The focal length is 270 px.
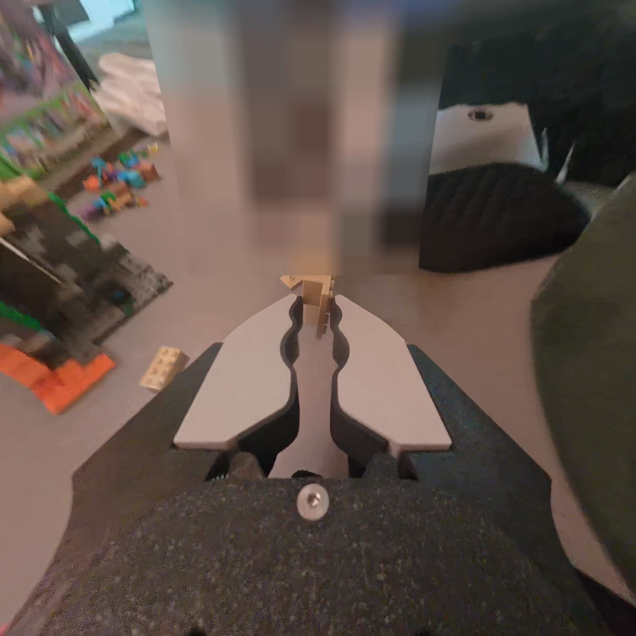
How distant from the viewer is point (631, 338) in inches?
5.69

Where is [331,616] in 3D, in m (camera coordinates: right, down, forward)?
(0.002, 0.042, 0.037)

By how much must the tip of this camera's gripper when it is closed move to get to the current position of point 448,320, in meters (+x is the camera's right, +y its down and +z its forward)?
(0.108, 0.012, 0.075)

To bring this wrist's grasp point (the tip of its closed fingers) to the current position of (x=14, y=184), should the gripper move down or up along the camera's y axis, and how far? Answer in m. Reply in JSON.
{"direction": "up", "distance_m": 0.094}

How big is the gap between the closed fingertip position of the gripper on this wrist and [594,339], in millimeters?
168

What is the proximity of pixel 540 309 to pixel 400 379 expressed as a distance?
0.623ft

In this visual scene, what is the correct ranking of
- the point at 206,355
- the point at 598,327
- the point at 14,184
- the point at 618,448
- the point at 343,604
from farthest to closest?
1. the point at 14,184
2. the point at 598,327
3. the point at 618,448
4. the point at 206,355
5. the point at 343,604

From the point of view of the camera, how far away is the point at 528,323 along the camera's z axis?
0.212m

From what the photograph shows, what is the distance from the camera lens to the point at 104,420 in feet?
0.628

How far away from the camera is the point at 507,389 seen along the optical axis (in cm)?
18.6

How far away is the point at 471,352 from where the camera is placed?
0.203 m

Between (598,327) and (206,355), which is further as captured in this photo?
(598,327)

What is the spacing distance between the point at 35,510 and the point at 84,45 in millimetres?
5596

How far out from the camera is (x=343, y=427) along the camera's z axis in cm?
7.1

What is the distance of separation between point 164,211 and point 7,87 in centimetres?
27.8

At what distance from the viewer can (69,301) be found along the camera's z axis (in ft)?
0.807

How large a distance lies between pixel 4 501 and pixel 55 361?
0.094 meters

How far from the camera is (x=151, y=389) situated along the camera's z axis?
198mm

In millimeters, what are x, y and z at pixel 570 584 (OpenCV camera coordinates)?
(41, 43, 43)

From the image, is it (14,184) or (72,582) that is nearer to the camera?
(72,582)

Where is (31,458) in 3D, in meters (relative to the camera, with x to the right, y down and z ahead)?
(-0.194, 0.095, 0.181)

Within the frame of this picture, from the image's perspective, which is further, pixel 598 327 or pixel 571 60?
pixel 571 60

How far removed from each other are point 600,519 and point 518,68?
0.347m

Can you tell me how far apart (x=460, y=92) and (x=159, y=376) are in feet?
1.236

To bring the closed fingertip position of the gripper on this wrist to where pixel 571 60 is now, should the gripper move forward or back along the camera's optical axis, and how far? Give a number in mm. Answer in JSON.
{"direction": "forward", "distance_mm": 88}

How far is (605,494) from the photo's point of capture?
138 mm

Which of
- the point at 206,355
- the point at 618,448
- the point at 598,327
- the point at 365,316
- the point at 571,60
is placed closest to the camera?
the point at 206,355
